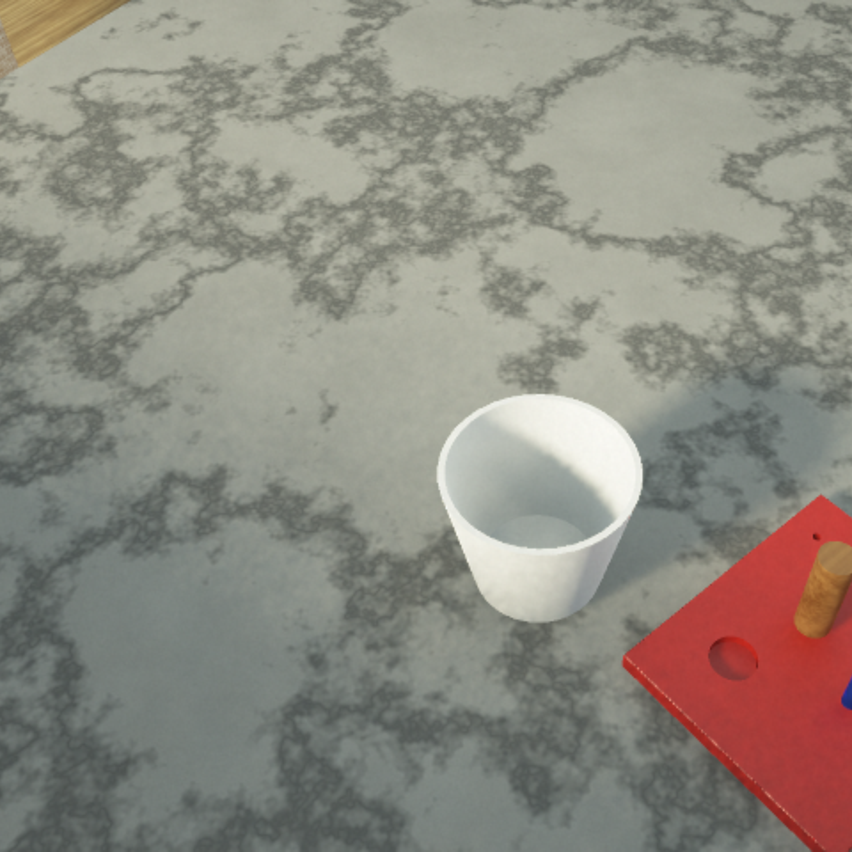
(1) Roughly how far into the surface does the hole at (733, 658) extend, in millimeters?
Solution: 5
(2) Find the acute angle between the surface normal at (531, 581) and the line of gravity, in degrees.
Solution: 80
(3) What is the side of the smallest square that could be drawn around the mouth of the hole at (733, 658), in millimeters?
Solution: 22
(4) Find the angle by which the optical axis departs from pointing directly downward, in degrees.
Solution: 41
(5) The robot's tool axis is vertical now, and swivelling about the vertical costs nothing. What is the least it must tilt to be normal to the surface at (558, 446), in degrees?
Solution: 79
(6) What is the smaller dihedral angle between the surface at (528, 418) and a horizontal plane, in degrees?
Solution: 79
